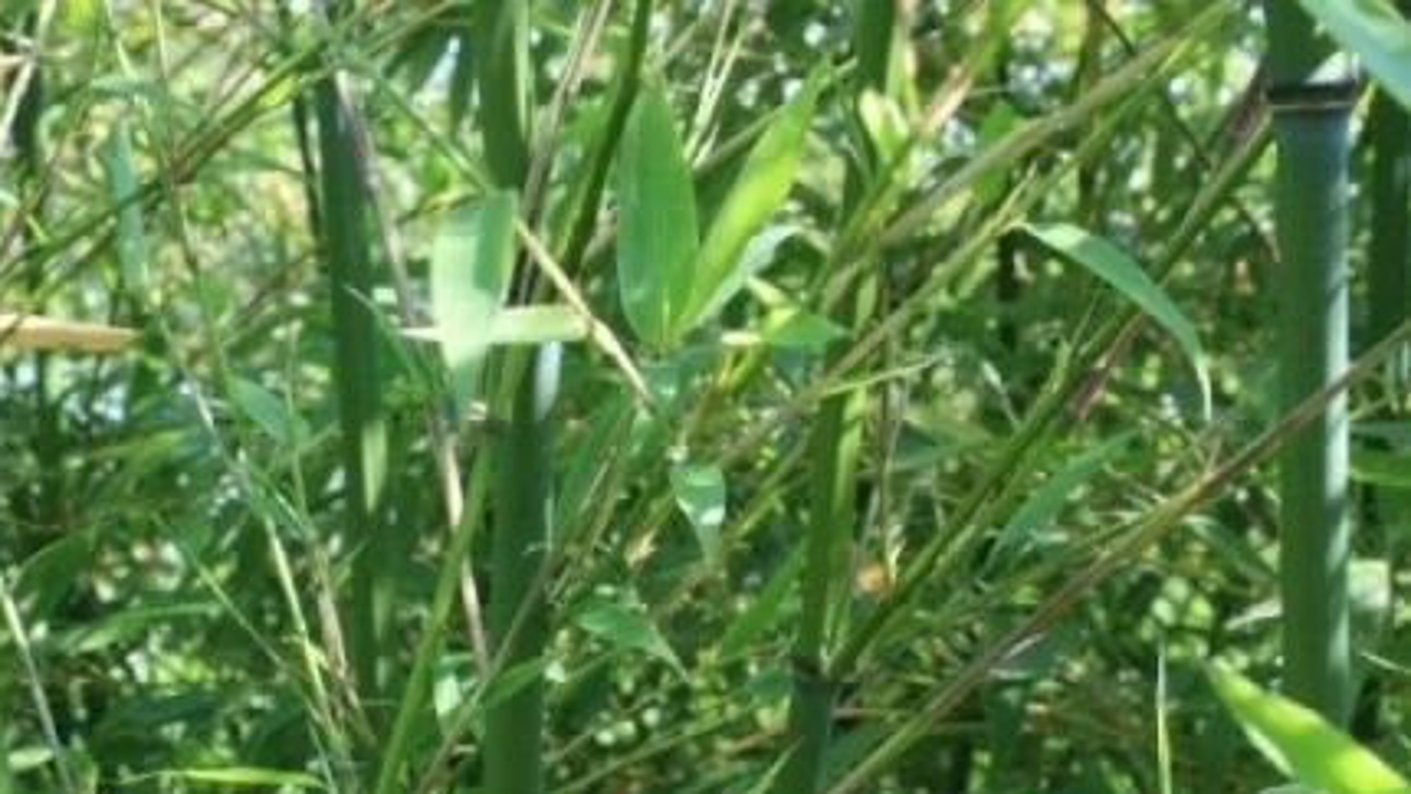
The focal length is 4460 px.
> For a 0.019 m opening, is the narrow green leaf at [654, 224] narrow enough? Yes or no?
No
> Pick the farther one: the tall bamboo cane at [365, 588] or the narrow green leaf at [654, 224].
The tall bamboo cane
